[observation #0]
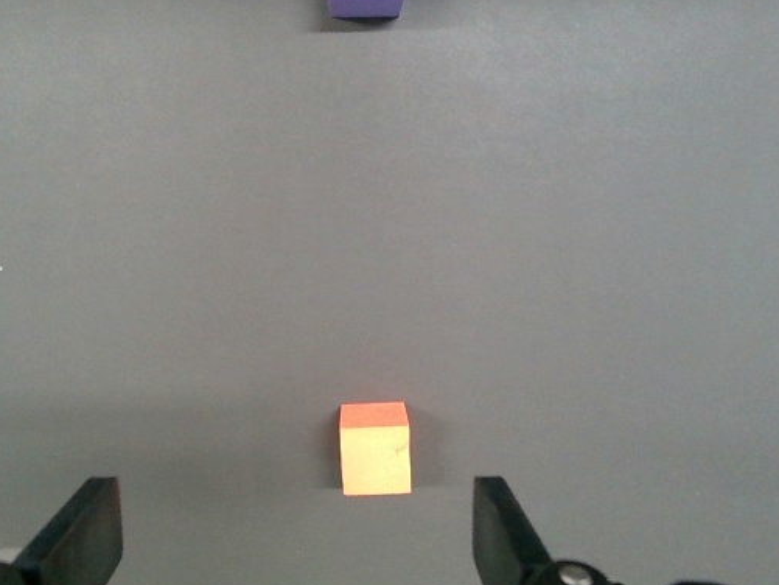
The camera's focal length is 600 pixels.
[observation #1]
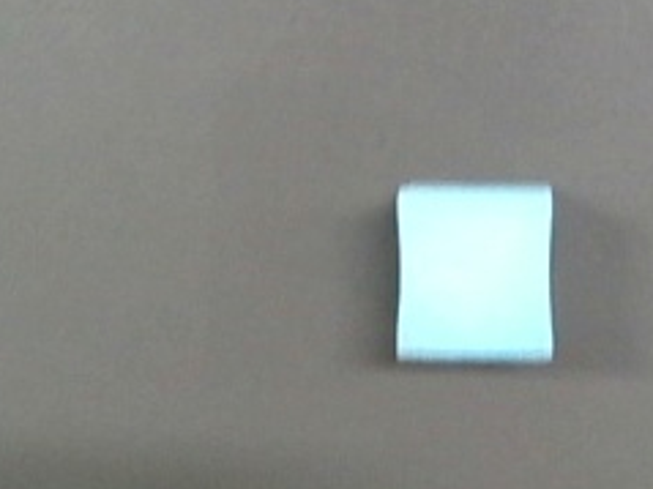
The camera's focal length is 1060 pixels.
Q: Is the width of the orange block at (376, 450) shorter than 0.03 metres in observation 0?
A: no
